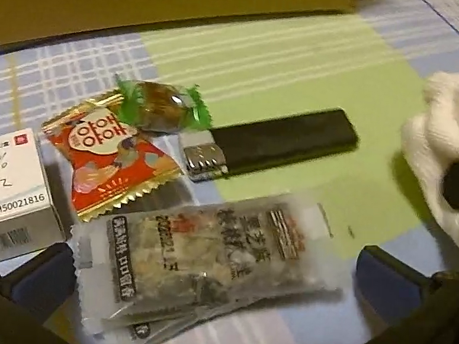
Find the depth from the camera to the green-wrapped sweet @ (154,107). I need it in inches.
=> 7.4 inches
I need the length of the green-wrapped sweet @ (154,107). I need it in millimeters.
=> 40 millimeters
